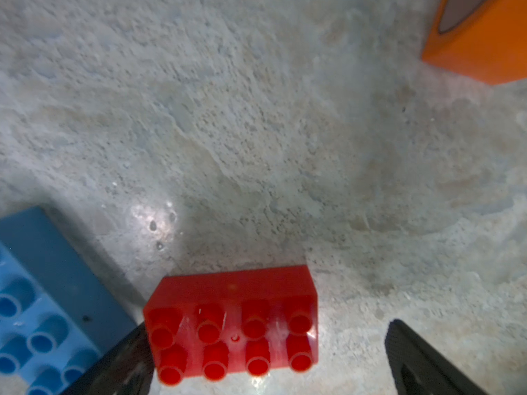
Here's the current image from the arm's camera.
Relative to the jaws, the side-to-side position of the blue brick at (28, 308) is 9 cm to the left.
The vertical component of the red brick at (232, 322)'s offset from the gripper axis, in the wrist image, is 1 cm up.
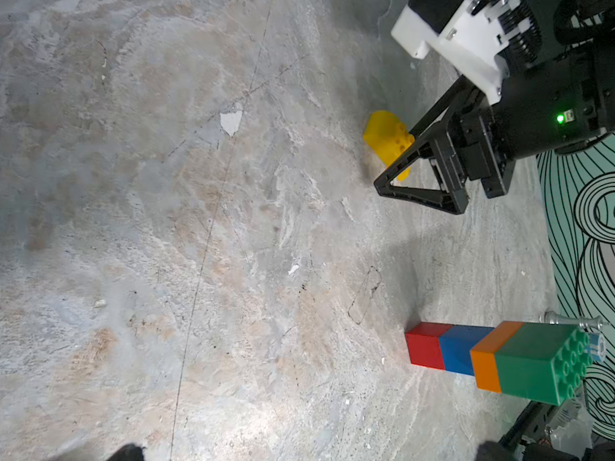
Relative to the jaws, the side-to-side position of the wide green brick at (529, 362) is 16 cm to the right.
